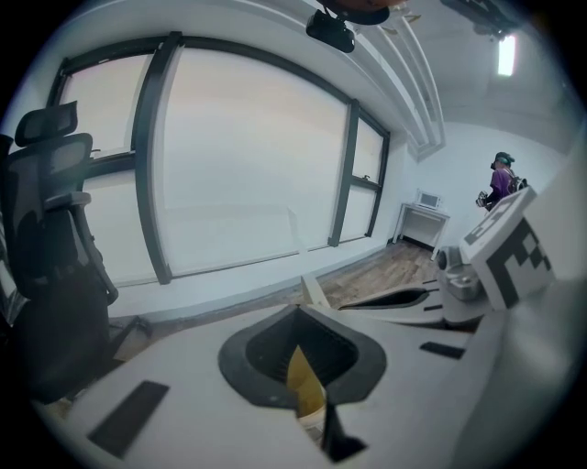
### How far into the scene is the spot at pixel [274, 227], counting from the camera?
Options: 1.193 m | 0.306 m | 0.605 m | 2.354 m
1.193 m

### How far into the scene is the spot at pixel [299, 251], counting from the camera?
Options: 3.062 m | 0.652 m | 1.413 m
1.413 m

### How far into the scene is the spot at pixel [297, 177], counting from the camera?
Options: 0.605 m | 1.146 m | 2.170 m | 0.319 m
1.146 m

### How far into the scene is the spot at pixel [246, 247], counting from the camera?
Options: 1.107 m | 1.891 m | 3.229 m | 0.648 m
1.107 m

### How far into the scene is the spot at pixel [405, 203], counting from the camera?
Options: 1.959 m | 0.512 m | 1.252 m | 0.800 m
1.959 m

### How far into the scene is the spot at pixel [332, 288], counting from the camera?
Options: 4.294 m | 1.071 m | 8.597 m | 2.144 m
1.071 m

